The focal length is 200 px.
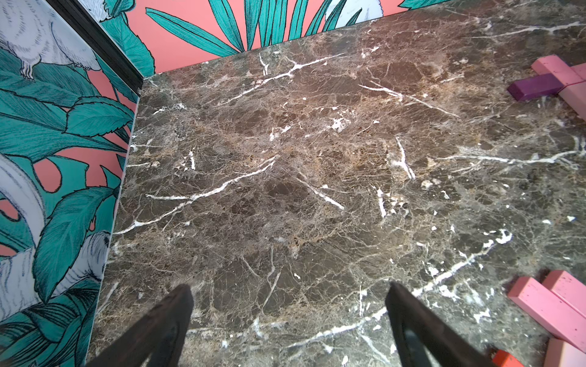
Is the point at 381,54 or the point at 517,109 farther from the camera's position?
the point at 381,54

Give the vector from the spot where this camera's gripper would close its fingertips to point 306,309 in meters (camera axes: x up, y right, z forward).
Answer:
(-0.101, 0.023, 0.158)

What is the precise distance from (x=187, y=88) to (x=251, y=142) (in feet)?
0.70

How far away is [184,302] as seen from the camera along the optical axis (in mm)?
90

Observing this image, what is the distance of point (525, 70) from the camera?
0.35 meters

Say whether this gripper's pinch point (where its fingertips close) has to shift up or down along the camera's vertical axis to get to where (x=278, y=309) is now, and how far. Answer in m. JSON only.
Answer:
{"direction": "down", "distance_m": 0.103}

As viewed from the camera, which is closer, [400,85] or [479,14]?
[400,85]

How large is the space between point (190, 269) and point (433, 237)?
1.091 feet

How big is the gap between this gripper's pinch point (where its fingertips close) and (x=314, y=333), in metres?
0.19

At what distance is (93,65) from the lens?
1.375 ft

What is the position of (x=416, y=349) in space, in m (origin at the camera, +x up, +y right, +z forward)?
(-0.062, 0.050, 0.080)

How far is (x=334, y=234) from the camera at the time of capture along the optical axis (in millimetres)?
286

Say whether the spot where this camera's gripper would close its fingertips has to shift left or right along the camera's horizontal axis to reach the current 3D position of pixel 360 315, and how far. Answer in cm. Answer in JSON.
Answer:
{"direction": "right", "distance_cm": 8.6}

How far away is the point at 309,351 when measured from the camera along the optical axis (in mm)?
236

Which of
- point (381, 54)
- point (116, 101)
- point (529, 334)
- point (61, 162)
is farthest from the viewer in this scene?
point (116, 101)

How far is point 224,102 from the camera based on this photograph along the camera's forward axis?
16.47 inches

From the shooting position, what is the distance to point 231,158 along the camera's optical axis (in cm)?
36.1

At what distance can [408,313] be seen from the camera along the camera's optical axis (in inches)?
3.08

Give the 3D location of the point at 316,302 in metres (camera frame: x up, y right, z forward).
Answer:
(-0.145, 0.036, 0.255)

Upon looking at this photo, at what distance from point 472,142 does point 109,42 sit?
0.70 meters

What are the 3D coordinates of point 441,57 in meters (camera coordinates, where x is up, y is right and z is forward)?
(0.212, 0.292, 0.388)

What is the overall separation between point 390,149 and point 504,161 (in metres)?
0.15

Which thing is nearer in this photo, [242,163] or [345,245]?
[345,245]

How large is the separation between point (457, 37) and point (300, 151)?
1.268 ft

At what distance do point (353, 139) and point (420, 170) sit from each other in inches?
4.24

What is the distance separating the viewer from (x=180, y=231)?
12.53 inches

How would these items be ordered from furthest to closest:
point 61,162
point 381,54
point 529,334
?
1. point 381,54
2. point 61,162
3. point 529,334
